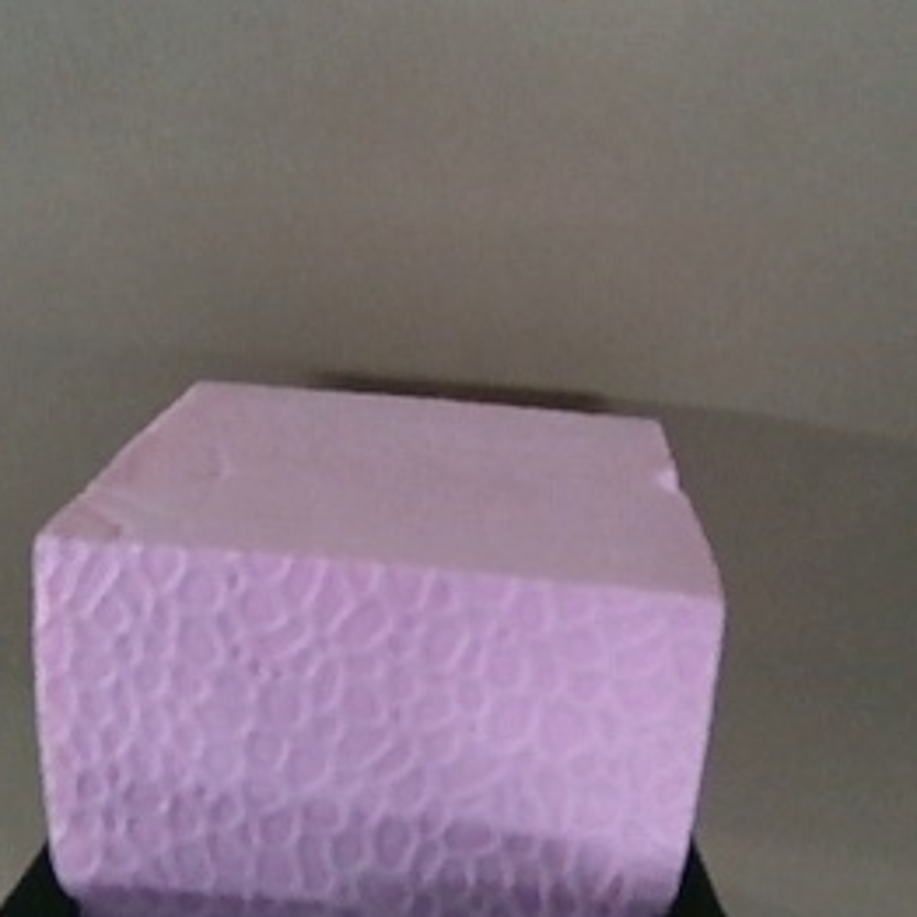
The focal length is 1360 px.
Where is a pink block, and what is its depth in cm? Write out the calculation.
Location: (379, 649)
Opposite edges: (43, 739), (695, 797)
Size in the image = sqrt((695 - 43)^2 + (797 - 739)^2) = 655 px
Physical size ≈ 5.6 cm
Depth = focal length * physical size / size in the image = 1360 * 5.6 / 655 = 11.6 cm
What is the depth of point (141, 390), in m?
0.192
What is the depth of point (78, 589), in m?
0.112
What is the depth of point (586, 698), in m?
0.114
